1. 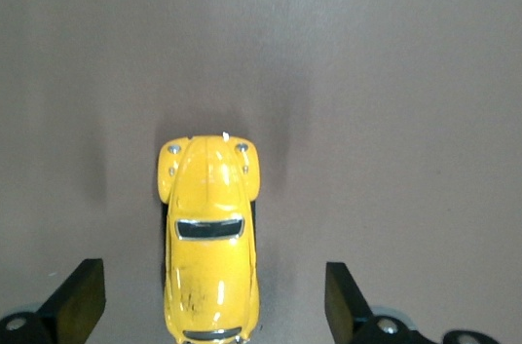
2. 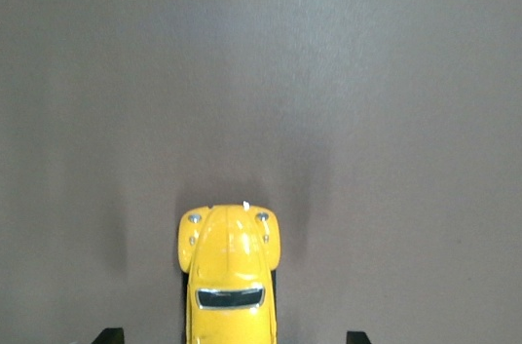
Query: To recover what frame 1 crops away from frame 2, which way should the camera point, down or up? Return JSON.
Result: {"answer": "up"}
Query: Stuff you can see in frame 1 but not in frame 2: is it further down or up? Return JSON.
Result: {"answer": "down"}
